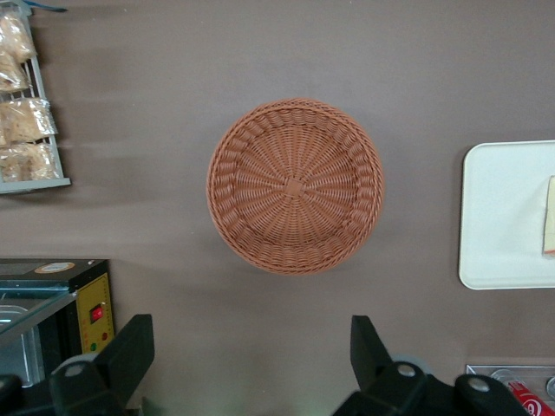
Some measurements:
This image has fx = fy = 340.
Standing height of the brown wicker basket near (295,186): 0.058 metres.
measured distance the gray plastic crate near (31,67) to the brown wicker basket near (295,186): 0.511 metres.
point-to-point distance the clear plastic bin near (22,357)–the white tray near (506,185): 0.870 metres.
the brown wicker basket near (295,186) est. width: 0.288 metres.
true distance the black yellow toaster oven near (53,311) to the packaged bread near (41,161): 0.265 metres.
